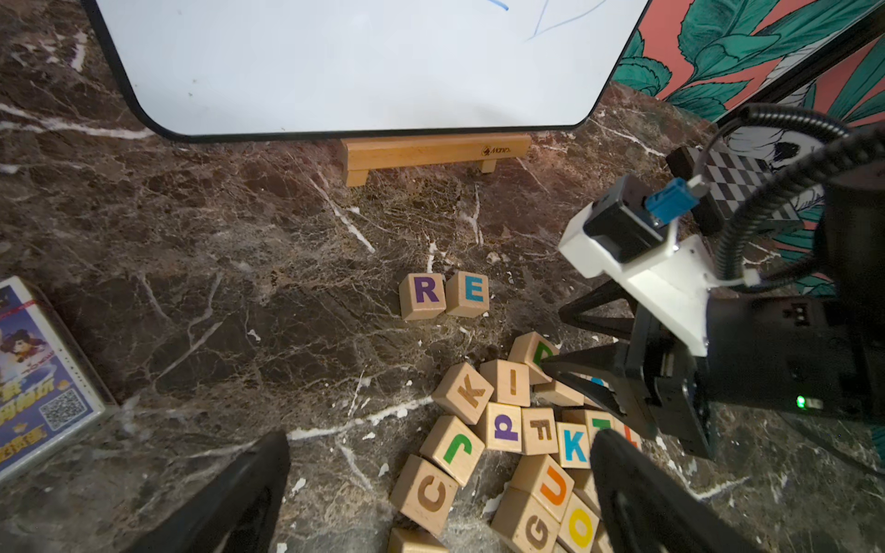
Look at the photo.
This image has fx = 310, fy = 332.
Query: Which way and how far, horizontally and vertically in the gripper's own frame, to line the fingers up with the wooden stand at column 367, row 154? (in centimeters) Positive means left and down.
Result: [5.2, -5.3]
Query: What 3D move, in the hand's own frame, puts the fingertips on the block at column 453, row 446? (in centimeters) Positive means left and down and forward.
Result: [-1.3, 10.8, 7.5]
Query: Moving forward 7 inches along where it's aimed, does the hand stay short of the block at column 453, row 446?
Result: no
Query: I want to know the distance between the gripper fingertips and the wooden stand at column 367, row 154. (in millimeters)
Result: 203
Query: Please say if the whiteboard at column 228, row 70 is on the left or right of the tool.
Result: left
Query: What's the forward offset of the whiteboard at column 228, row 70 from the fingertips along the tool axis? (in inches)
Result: 6.0
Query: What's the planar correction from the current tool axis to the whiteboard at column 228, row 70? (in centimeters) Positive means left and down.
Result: [12.2, -10.3]
